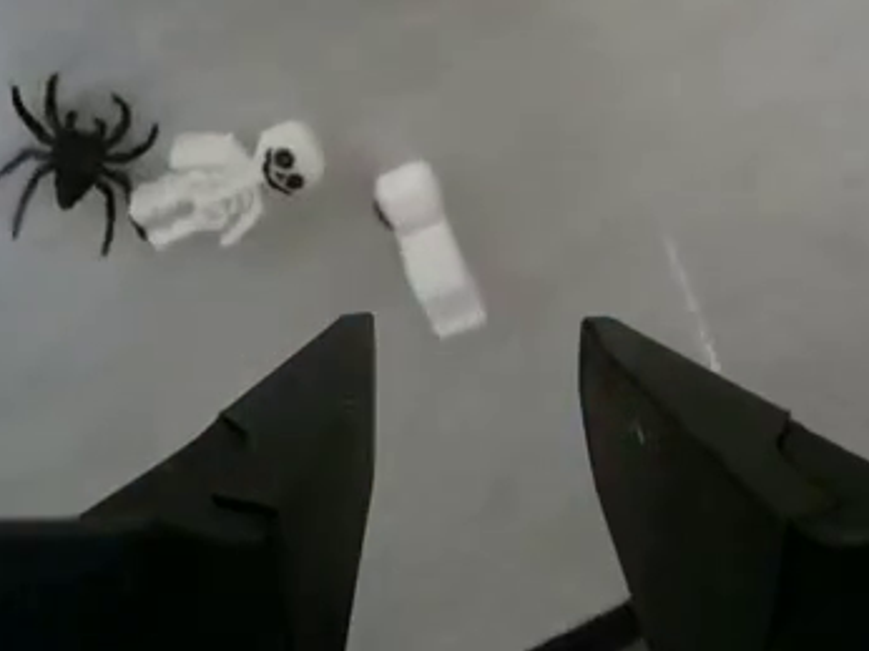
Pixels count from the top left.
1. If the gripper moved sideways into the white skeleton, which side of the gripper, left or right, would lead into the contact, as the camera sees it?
left
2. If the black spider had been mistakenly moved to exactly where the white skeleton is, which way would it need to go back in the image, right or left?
left
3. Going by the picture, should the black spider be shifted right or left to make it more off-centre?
left
